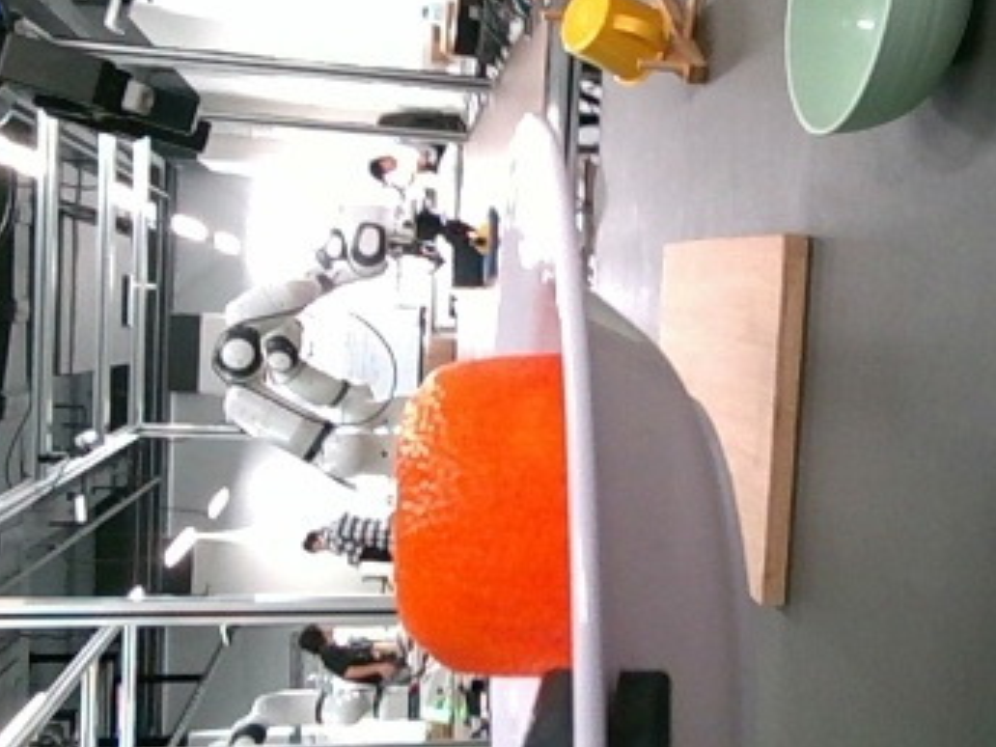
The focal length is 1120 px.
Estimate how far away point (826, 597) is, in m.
0.65
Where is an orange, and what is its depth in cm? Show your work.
Position in the image: (484, 528)
Edges: (475, 359), (486, 672)
Apparent size = √((486 - 475)² + (672 - 359)²) = 313 px
True size ≈ 5.4 cm
Distance from the camera = focal length × true size / apparent size = 1120 × 5.4 / 313 = 19.3 cm
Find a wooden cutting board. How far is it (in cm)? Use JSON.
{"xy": [736, 293], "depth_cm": 79.3}
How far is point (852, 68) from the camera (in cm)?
56.2
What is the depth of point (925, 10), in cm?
47.5
